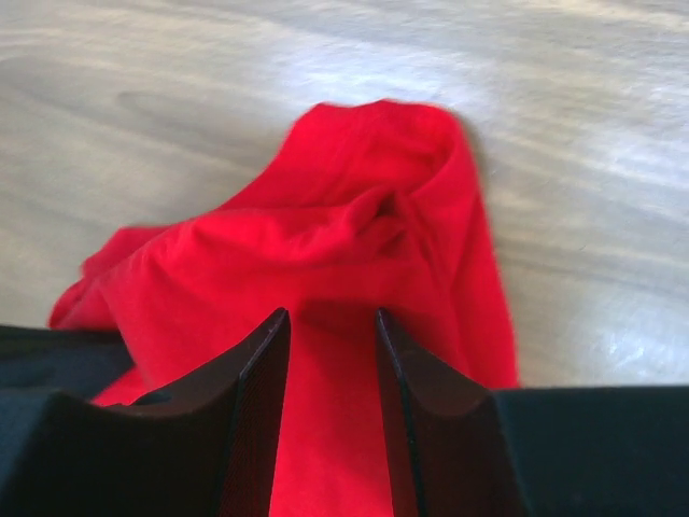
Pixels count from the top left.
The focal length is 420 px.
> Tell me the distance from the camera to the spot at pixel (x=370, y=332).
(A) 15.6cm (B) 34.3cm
A
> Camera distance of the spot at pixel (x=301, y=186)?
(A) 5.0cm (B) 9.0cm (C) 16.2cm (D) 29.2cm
C
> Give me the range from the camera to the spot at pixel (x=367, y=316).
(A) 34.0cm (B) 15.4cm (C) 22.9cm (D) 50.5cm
B
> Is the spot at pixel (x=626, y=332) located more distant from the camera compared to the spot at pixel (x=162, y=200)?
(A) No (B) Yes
A
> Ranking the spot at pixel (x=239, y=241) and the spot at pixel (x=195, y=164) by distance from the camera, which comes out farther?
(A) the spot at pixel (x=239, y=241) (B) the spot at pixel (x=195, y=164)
B
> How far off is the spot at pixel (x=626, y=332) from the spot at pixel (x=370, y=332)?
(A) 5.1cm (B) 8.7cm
B
